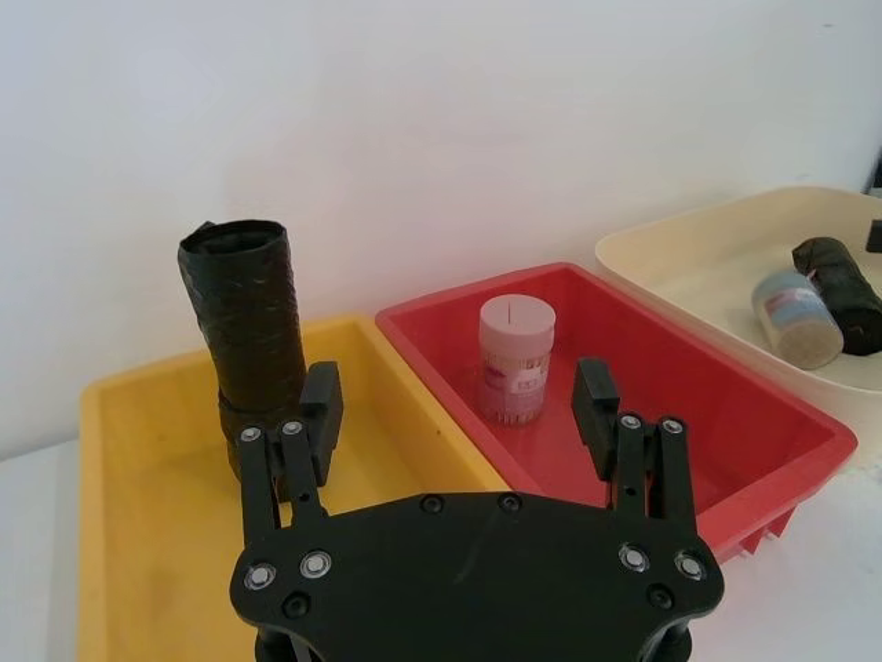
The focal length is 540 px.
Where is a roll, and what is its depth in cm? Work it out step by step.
Pixel: (250, 324)
Edge pixels: (211, 352), (299, 329)
Size in the image = √((299 - 211)² + (352 - 329)²) = 91 px
Actual size ≈ 4.4 cm
Distance from the camera = focal length · actual size / size in the image = 540 · 4.4 / 91 = 26.1 cm
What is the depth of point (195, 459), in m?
0.36
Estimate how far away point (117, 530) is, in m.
0.26
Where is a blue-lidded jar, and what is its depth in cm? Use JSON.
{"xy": [795, 315], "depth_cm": 47.2}
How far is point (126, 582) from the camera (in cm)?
25.2
